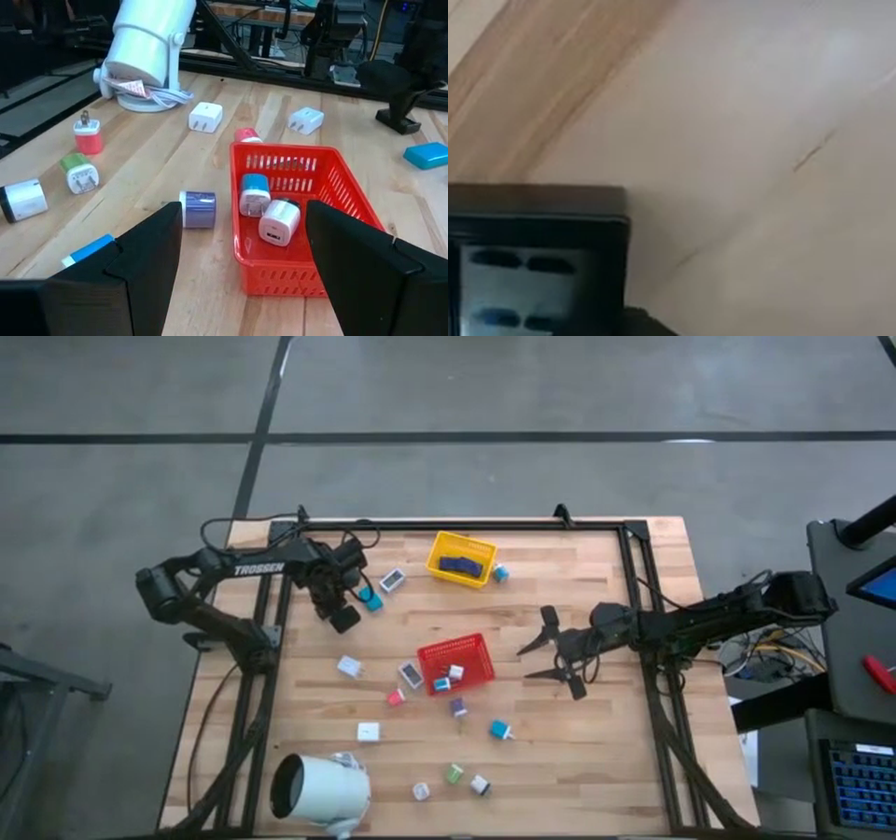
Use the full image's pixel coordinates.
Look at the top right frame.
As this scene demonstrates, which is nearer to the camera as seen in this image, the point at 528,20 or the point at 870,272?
the point at 528,20

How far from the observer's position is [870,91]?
0.110 meters

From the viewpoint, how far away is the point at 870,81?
10.9 cm

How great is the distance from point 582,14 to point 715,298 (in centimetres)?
5.6

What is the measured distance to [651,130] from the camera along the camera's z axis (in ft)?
0.350

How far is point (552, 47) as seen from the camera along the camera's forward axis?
0.329 ft

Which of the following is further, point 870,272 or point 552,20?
point 870,272

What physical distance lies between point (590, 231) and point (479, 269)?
0.018 meters

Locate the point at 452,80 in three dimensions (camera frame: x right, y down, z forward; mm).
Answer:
(-36, -15, 99)

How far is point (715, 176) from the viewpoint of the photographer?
11.1 centimetres

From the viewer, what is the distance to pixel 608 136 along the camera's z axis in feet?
0.347

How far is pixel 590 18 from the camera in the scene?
10.0 centimetres

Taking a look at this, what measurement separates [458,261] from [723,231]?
47 millimetres

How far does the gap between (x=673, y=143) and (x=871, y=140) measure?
3.3 centimetres

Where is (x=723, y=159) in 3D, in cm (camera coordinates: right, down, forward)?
(0.8, -0.1, 11.0)

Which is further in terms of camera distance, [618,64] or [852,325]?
[852,325]

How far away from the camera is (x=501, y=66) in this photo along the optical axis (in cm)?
10.0
